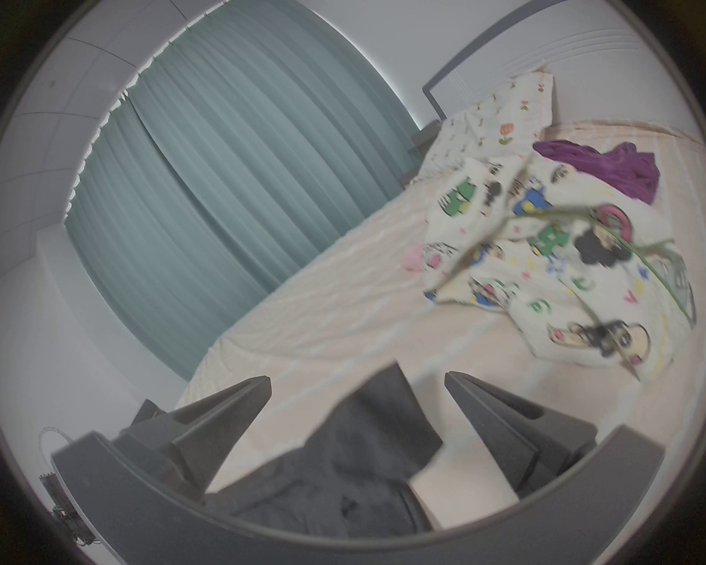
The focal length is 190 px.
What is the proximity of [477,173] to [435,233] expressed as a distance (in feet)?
0.273

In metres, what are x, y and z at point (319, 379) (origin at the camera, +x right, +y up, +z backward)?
(-0.049, -0.144, -0.265)

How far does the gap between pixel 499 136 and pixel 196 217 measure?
1.736m

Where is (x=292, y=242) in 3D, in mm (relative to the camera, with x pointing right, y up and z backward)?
(-423, 289, -1306)

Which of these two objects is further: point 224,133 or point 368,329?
point 224,133

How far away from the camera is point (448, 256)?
0.636ft

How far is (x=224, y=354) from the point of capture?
71.2 centimetres

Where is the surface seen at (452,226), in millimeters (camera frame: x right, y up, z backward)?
(111, 63, -193)

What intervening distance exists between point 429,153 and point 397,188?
50.5 centimetres

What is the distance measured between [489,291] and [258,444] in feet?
1.187

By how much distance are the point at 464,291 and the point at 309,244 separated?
125.2 cm

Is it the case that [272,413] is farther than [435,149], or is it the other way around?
[435,149]

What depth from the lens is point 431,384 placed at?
0.163 m

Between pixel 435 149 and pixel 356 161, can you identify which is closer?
pixel 435 149

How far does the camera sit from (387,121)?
3.602ft

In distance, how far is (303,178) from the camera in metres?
1.159

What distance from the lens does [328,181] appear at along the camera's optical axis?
1194 millimetres

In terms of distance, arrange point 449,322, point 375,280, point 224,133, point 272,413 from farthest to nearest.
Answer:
point 224,133 > point 375,280 > point 272,413 > point 449,322

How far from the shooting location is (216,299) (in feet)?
4.489

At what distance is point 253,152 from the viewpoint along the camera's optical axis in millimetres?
1032

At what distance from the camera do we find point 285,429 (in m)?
0.219

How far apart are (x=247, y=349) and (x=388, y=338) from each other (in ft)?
1.731

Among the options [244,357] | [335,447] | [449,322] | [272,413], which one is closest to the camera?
[335,447]
